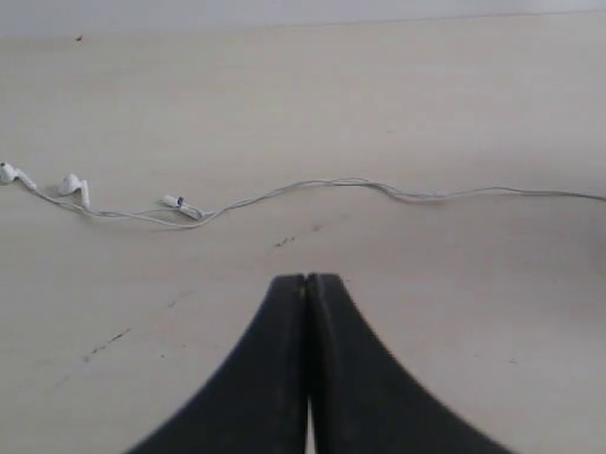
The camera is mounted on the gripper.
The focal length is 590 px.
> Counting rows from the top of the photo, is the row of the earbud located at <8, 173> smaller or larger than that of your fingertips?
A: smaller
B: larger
A
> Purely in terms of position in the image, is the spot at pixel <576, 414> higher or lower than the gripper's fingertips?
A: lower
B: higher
A
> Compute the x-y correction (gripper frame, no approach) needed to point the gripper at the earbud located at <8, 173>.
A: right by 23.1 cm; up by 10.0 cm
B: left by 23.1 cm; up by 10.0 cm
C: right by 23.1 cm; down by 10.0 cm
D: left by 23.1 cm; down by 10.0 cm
D
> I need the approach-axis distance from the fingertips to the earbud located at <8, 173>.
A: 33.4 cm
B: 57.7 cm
A
